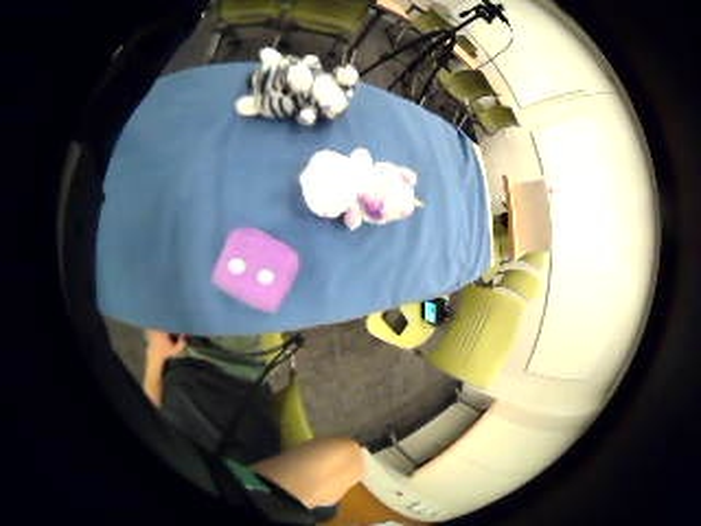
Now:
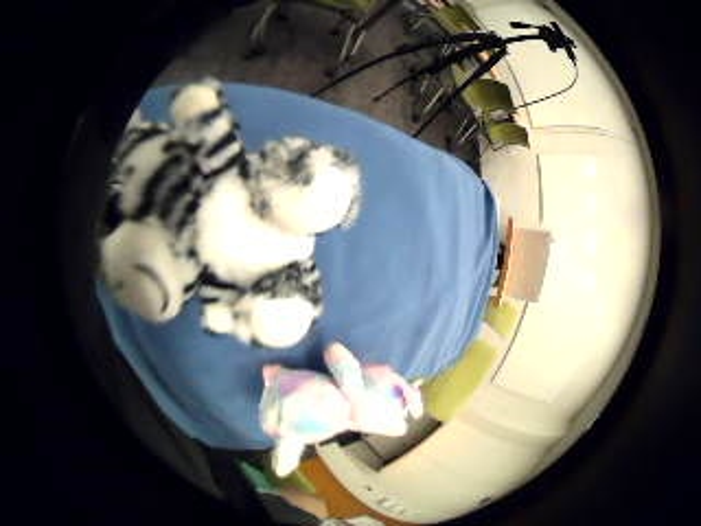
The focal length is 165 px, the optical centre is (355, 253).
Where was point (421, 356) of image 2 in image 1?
[428, 229]
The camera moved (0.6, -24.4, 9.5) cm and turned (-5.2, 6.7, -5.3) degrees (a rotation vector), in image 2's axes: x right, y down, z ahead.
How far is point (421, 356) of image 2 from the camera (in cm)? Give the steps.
Match in image 1: (428, 229)
Lens distortion: too large to triangulate
Depth by eye: about 24.2 cm
